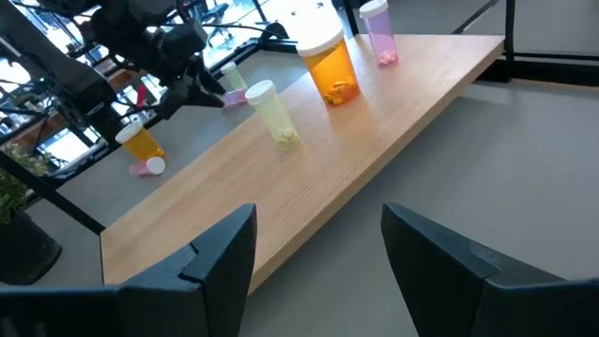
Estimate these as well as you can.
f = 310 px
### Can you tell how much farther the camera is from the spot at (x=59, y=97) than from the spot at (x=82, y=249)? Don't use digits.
twelve centimetres

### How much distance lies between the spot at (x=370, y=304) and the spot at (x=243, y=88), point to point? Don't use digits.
forty-five centimetres

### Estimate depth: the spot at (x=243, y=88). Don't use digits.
fifty-six centimetres

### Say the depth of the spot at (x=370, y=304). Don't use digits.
twenty centimetres

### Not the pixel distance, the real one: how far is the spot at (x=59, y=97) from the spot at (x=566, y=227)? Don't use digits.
seventy centimetres

